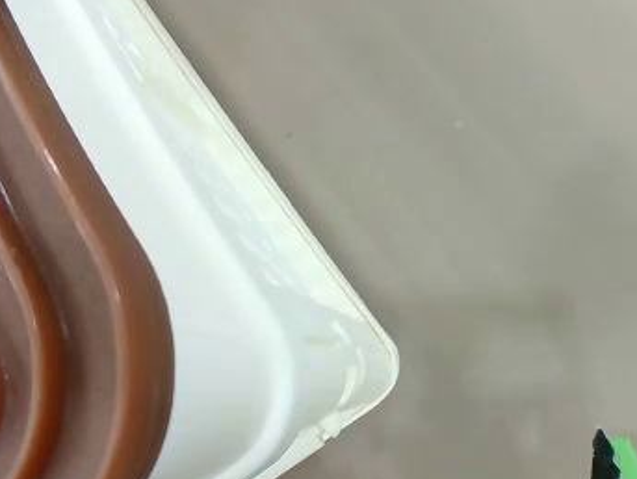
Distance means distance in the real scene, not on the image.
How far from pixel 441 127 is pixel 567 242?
0.215 feet

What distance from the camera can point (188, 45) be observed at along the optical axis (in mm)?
287

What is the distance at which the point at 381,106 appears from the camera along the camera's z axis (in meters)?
0.262

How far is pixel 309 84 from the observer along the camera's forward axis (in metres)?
0.271

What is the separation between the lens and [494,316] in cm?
23.8

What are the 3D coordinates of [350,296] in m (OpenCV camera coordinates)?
(0.012, 0.021, 0.247)

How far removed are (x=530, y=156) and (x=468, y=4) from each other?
0.231 ft

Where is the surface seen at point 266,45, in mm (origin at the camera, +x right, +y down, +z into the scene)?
(-23, -83, 279)

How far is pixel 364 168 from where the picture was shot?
25.9 cm

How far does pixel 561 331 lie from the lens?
9.12 inches

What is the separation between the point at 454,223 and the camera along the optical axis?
248 millimetres

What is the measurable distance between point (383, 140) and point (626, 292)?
10.9cm

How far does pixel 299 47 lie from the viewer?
0.903ft

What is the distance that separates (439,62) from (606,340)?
126 millimetres
